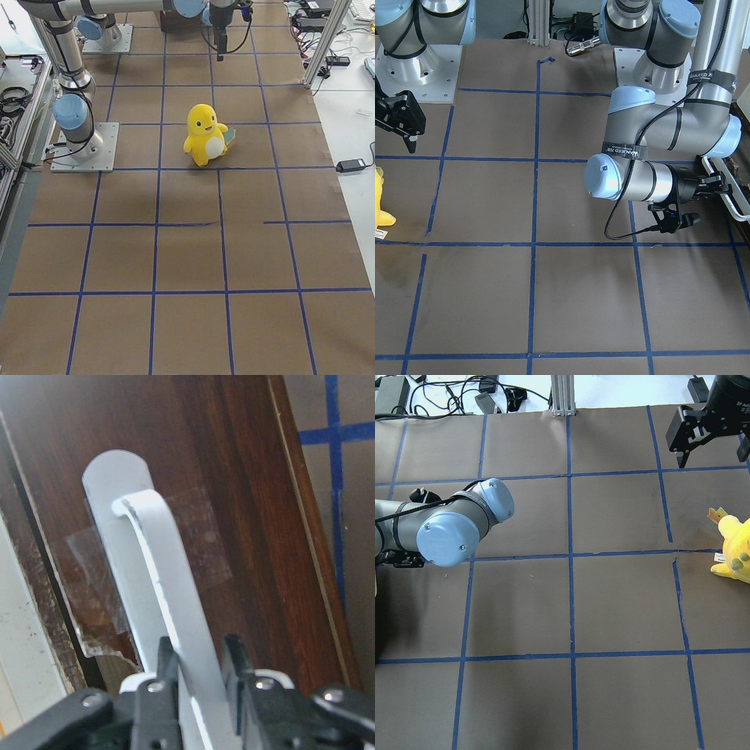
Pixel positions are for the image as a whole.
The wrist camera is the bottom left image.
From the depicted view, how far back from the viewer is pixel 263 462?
255 millimetres

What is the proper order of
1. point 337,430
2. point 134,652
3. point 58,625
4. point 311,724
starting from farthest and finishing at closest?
point 337,430
point 58,625
point 134,652
point 311,724

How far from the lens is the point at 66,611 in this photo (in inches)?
8.29

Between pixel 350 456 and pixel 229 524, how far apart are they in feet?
0.281

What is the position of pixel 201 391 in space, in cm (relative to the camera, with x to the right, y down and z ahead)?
(0.9, -11.1, 23.7)

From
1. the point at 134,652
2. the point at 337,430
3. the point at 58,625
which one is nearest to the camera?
the point at 134,652

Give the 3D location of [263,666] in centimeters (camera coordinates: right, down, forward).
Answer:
(5.3, 7.3, 25.9)

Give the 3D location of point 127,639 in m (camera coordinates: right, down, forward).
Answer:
(-0.030, 0.039, 0.185)

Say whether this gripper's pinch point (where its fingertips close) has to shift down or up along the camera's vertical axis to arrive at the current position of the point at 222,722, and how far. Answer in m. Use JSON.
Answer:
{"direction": "down", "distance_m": 0.026}

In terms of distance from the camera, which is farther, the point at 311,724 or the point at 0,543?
the point at 0,543

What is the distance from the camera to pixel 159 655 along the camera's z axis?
134 millimetres

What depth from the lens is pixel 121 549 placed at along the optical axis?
16.0 cm

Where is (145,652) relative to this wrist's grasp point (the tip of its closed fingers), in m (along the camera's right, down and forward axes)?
(-0.025, 0.002, 0.004)

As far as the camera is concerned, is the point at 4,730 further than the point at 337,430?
No

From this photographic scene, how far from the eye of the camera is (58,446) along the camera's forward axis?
0.190 meters

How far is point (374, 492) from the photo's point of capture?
225 millimetres

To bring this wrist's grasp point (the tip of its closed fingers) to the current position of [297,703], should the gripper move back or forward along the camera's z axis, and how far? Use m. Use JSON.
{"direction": "back", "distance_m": 0.057}

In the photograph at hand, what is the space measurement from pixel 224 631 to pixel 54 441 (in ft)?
0.513

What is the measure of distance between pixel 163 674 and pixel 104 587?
2.89 inches

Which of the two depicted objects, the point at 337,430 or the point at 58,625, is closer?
the point at 58,625

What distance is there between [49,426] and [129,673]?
145 millimetres

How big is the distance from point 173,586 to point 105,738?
2.24 inches

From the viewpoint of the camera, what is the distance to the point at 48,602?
0.206 meters

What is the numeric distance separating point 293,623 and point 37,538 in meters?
0.182

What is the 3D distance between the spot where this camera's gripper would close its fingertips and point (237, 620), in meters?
0.096

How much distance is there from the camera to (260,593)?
256 mm

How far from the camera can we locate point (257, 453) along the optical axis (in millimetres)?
253
